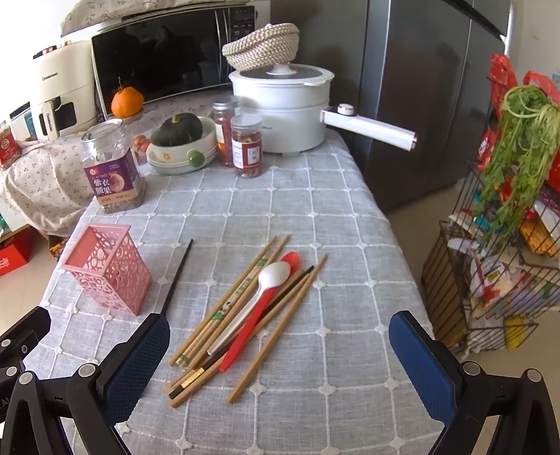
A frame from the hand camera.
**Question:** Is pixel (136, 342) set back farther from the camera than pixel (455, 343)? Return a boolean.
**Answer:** false

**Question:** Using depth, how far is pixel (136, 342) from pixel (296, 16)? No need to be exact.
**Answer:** 962 mm

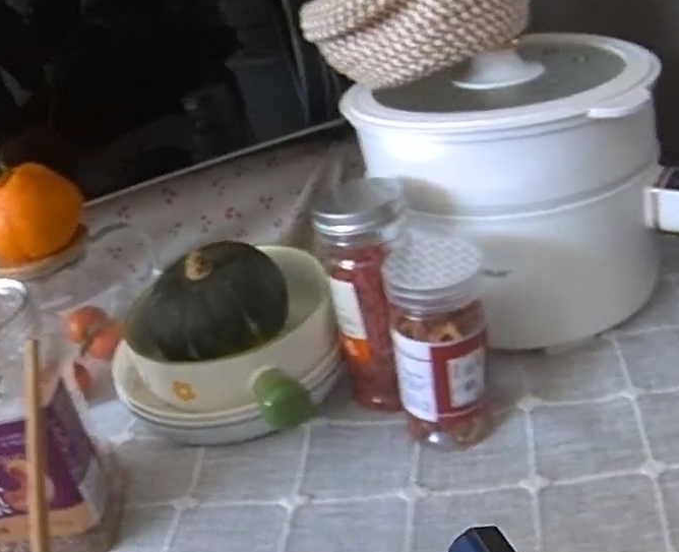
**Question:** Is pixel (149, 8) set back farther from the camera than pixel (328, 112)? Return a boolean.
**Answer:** false

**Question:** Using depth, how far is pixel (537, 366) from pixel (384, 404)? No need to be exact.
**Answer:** 114 mm

